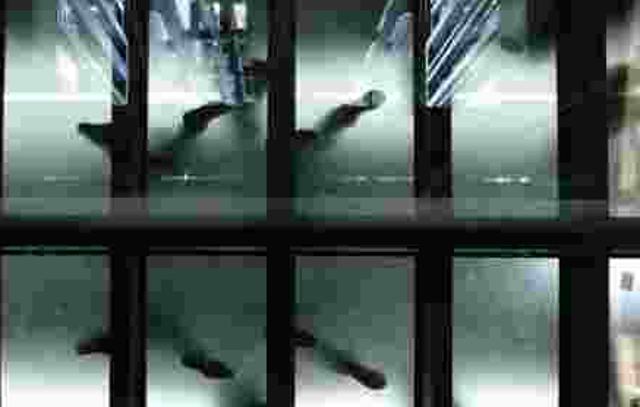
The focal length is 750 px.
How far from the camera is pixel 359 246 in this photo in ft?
10.8

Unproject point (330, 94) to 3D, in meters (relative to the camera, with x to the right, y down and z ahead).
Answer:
(0.04, -0.43, 3.11)

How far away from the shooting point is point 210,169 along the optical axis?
274cm

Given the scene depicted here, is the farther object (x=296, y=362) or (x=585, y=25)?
(x=296, y=362)

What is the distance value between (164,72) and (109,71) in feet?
0.66

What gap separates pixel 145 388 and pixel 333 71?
5.09 feet

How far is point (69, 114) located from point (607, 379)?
97.5 inches

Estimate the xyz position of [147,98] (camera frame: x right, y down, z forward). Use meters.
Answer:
(-0.61, -0.36, 2.68)

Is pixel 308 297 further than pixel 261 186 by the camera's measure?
Yes

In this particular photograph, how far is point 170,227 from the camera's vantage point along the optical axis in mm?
3209

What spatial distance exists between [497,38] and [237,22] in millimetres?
937

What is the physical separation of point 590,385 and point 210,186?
1847 mm

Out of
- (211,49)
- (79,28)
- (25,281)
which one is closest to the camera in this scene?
(79,28)

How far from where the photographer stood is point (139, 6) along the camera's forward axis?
8.28 feet

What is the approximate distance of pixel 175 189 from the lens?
2.71 m

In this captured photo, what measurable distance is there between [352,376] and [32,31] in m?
1.88

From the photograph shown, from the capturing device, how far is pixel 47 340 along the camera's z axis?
3.25m

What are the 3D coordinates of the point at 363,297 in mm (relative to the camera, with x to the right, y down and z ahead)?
(190, 424, 3321)

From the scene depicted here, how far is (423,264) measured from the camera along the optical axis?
3.26 meters

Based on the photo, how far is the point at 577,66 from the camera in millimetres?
2522

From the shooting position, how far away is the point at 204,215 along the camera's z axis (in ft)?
9.83

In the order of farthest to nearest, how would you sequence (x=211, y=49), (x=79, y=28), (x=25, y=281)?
(x=25, y=281)
(x=211, y=49)
(x=79, y=28)

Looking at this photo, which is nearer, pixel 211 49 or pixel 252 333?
pixel 211 49
